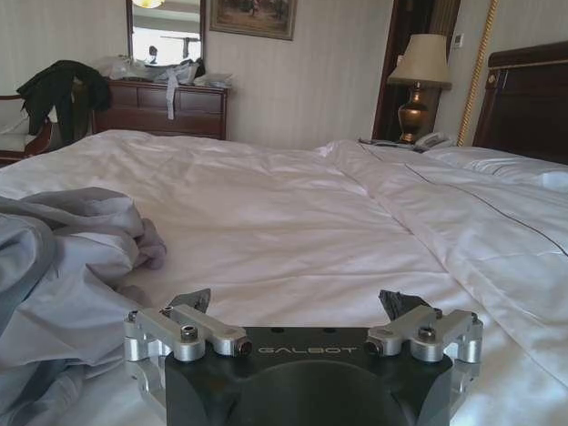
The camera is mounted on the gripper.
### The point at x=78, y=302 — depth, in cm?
The distance between the lens and the point at x=78, y=302 is 31.0 cm.

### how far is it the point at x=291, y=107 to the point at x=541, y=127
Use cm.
A string stretched from the point at x=291, y=107 to the point at x=541, y=127 would measure 243.6 cm.

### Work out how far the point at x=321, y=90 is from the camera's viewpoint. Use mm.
From the lens, the point at x=321, y=90 is about 3732 mm away.

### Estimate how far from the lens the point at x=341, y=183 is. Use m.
The z-distance from the camera to the point at x=341, y=183 is 1.100 m.

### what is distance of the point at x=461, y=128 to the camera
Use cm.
The point at x=461, y=128 sits 239.0 cm from the camera.

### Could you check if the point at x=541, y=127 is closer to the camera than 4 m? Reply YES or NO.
YES

